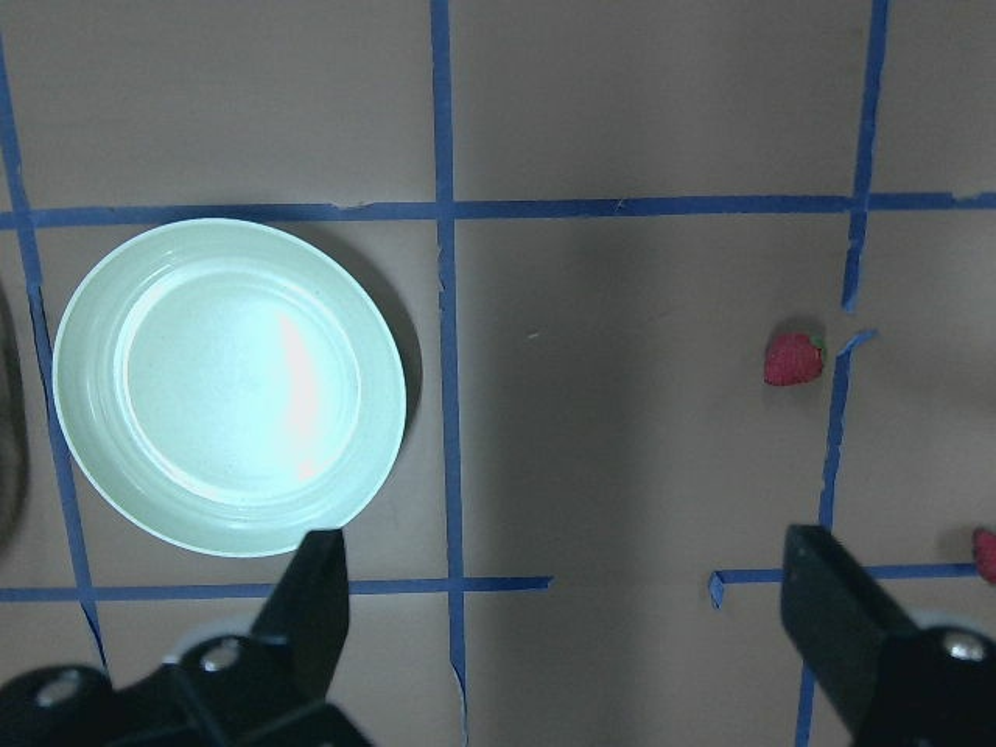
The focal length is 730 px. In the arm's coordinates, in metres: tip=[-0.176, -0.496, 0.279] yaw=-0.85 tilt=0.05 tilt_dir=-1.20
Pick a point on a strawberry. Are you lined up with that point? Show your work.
Strawberry: pixel (792, 355)
Spot straight below the gripper: (519, 331)
Gap right in the picture ~ 0.156 m
Gap up in the picture ~ -0.013 m
Picture right, in the arm's axes = (cos(yaw), sin(yaw)) = (cos(-0.85), sin(-0.85)) = (0.660, -0.751)
Picture up, in the arm's axes = (-sin(yaw), cos(yaw)) = (0.751, 0.660)
Move = gap right * picture right + gap up * picture up = 0.156 * (0.660, -0.751) + (-0.013) * (0.751, 0.660) = (0.093, -0.126) m
Target = tip + move = (-0.176, -0.496) + (0.093, -0.126) = (-0.083, -0.622) m
Distance to move = sqrt(0.093**2 + (-0.126)**2) = 0.157 m
Lined up (within 0.02 m)? 0.157 >= 0.02, so no
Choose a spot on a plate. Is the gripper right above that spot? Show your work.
Plate: pixel (227, 385)
Spot straight below the gripper: (519, 331)
Gap right in the picture ~ -0.175 m
Gap up in the picture ~ -0.027 m
Picture right, in the arm's axes = (cos(yaw), sin(yaw)) = (cos(-0.85), sin(-0.85)) = (0.660, -0.751)
Picture up, in the arm's axes = (-sin(yaw), cos(yaw)) = (0.751, 0.660)
Move = gap right * picture right + gap up * picture up = -0.175 * (0.660, -0.751) + (-0.027) * (0.751, 0.660) = (-0.136, 0.114) m
Target = tip + move = (-0.176, -0.496) + (-0.136, 0.114) = (-0.312, -0.382) m
Distance to move = sqrt((-0.136)**2 + 0.114**2) = 0.177 m
Lined up (within 0.02 m)? 0.177 >= 0.02, so no
